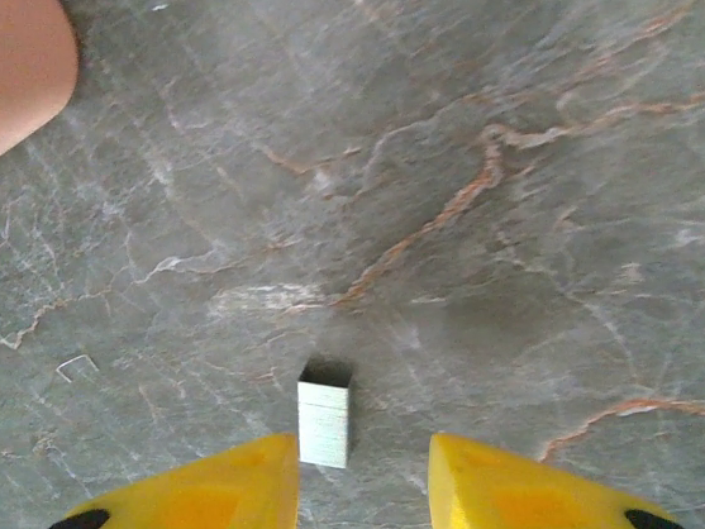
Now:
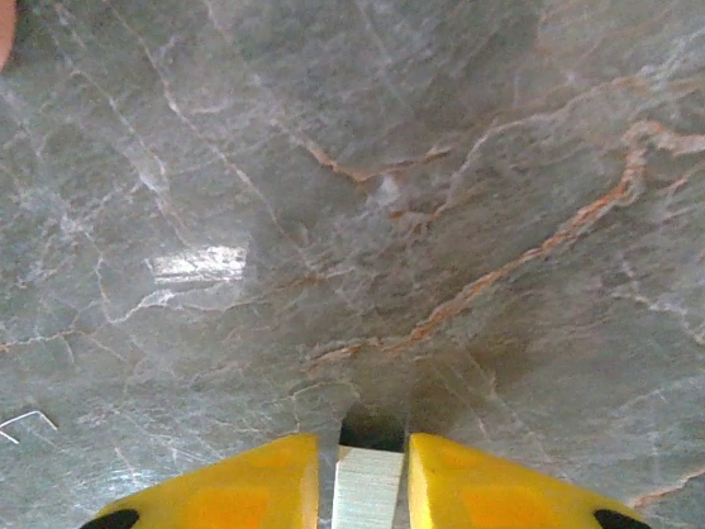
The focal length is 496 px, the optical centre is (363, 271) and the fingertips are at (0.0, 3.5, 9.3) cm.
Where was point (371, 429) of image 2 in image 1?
[327, 373]
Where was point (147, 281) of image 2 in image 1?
[160, 251]
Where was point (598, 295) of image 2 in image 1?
[484, 259]
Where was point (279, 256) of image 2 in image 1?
[249, 230]
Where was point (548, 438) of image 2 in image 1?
[467, 383]
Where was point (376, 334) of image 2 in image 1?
[323, 292]
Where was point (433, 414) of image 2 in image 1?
[373, 360]
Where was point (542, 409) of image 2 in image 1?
[457, 357]
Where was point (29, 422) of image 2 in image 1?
[79, 364]
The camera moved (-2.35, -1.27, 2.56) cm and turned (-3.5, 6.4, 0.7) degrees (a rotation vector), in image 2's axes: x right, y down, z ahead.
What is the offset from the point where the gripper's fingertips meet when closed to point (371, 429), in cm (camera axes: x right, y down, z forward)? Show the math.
Match in image 1: (327, 373)
Lens distortion: small
Without the rotation = (327, 373) rotated by (3.5, -6.4, -0.7) degrees = (272, 344)
Disparity in x = 272 - 371 = -99 px
Pixels from centre = 272 - 363 = -91 px
Depth = (focal length * move right - pixels from centre * move ahead) / disparity = (496 * (-2.35) - (-91) * 2.56) / (-99) = (-1165.6 - (-232.96)) / (-99) = -932.64 / (-99) = 9.4 cm
Right of the camera = (x - centre x) * depth / focal length = (371 - 363) * 9.4 / 496 = 0.2 cm
Down from the camera = (y - centre y) * depth / focal length = (429 - 271) * 9.4 / 496 = 3.0 cm
Offset = (right, down, depth) - fingertips = (0.2, 3.0, 9.4) - (0.0, 3.5, 9.3) = (0.2, -0.5, 0.1) cm
Would closing now pinch that exact spot? yes
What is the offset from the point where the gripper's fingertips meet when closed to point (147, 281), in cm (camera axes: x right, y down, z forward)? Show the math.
Match in image 1: (160, 251)
Lens distortion: small
Without the rotation = (160, 251) rotated by (3.5, -6.4, -0.7) degrees = (90, 222)
Disparity in y = 222 - 281 = -59 px
Pixels from centre = 222 - 271 = -49 px
Depth = (focal length * move down - pixels from centre * move ahead) / disparity = (496 * (-1.27) - (-49) * 2.56) / (-59) = (-629.92 - (-125.44)) / (-59) = -504.48 / (-59) = 8.6 cm
Right of the camera = (x - centre x) * depth / focal length = (147 - 363) * 8.6 / 496 = -3.7 cm
Down from the camera = (y - centre y) * depth / focal length = (281 - 271) * 8.6 / 496 = 0.2 cm
Offset = (right, down, depth) - fingertips = (-3.7, 0.2, 8.6) - (0.0, 3.5, 9.3) = (-3.7, -3.3, -0.7) cm
Would closing now pinch that exact spot? no
